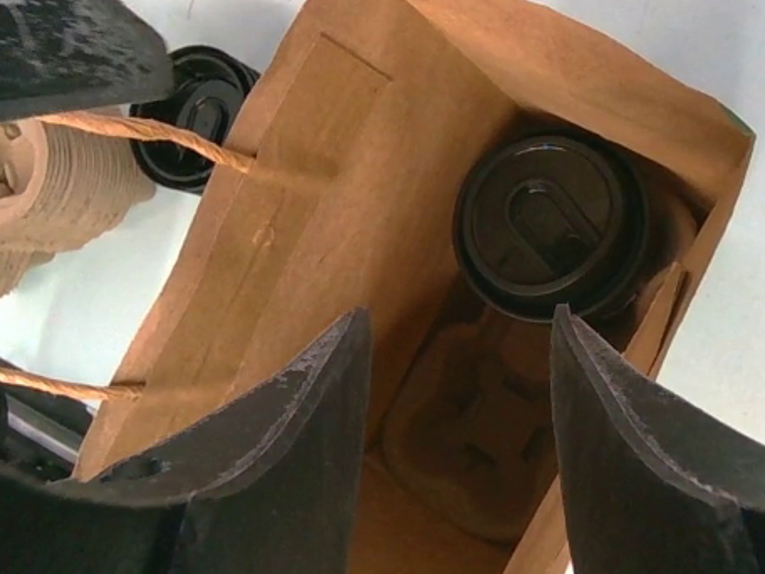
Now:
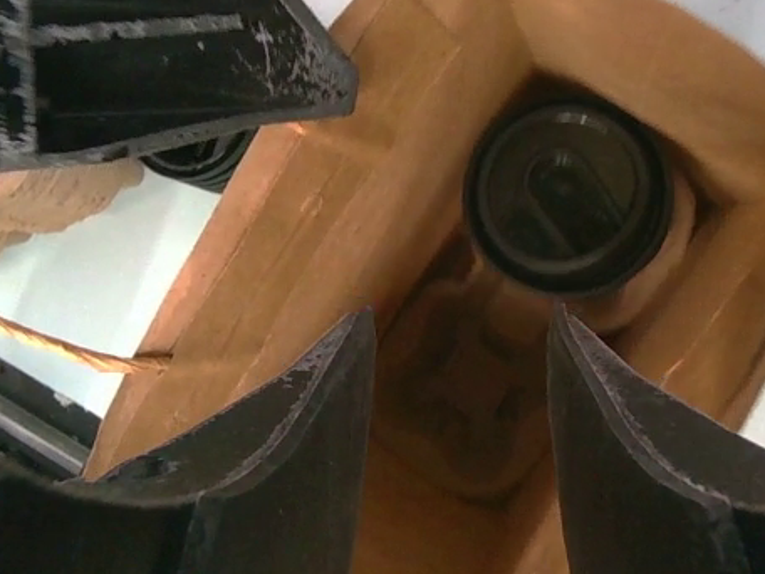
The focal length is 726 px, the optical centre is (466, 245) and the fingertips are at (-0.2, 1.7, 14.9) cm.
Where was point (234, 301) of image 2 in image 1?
[201, 331]
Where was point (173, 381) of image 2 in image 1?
[149, 408]
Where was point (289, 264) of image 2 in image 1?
[251, 293]
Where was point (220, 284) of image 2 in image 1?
[185, 316]
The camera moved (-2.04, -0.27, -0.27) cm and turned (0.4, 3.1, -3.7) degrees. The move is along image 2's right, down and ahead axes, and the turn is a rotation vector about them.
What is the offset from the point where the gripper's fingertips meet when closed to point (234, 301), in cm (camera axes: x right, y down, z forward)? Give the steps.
Same point in image 1: (201, 331)
Lens distortion: small
Corrected for the turn = (201, 331) rotated by (-0.4, -3.1, 3.7) degrees = (150, 319)
Shift in x = 150 - 234 = -84 px
Pixels from centre = 150 - 466 = -316 px
Depth = (focal length × move right - pixels from centre × move ahead) / shift = (726 × (-2.04) - (-316) × (-0.27)) / (-84) = (-1481.04 - 85.32) / (-84) = -1566.36 / (-84) = 18.6 cm
Right of the camera = (x - centre x) × depth / focal length = (234 - 466) × 18.6 / 726 = -5.9 cm
Down from the camera = (y - centre y) × depth / focal length = (301 - 245) × 18.6 / 726 = 1.4 cm
From the fingertips = (right, down, depth) - fingertips = (-5.9, 1.4, 18.6) - (-0.2, 1.7, 14.9) = (-5.7, -0.3, 3.7) cm
Between the fingers? no
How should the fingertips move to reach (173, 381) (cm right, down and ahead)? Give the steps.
Same point in image 1: (149, 408)
Lens distortion: small
Corrected for the turn = (149, 408) rotated by (-0.4, -3.1, 3.7) degrees = (90, 395)
Shift in x = 90 - 173 = -83 px
Pixels from centre = 90 - 466 = -376 px
Depth = (focal length × move right - pixels from centre × move ahead) / shift = (726 × (-2.04) - (-376) × (-0.27)) / (-83) = (-1481.04 - 101.52) / (-83) = -1582.56 / (-83) = 19.1 cm
Right of the camera = (x - centre x) × depth / focal length = (173 - 466) × 19.1 / 726 = -7.7 cm
Down from the camera = (y - centre y) × depth / focal length = (381 - 245) × 19.1 / 726 = 3.6 cm
From the fingertips = (right, down, depth) - fingertips = (-7.7, 3.6, 19.1) - (-0.2, 1.7, 14.9) = (-7.5, 1.9, 4.2) cm
Between the fingers? no
